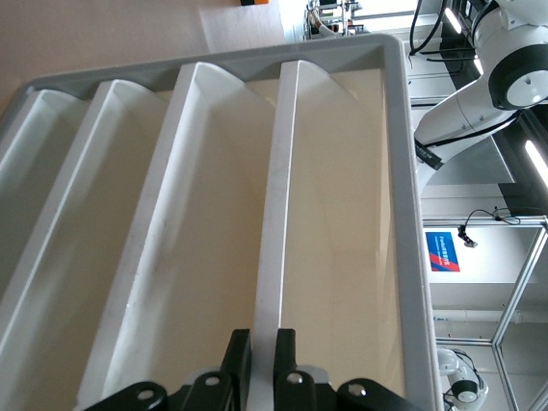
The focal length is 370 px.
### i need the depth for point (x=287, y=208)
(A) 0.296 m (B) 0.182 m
B

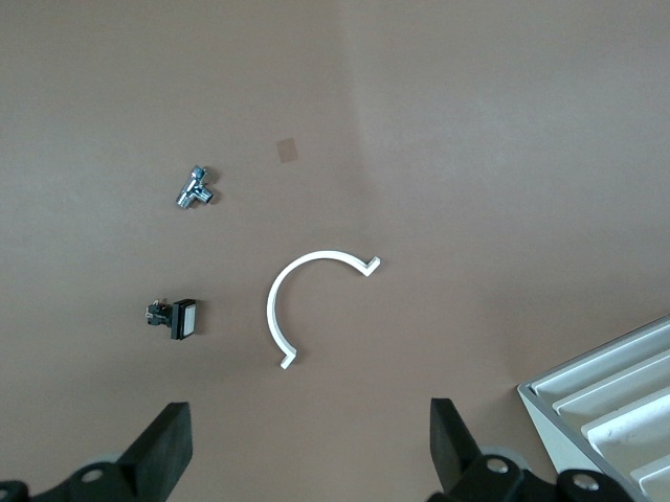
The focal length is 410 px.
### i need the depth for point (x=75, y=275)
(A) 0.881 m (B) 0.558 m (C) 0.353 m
B

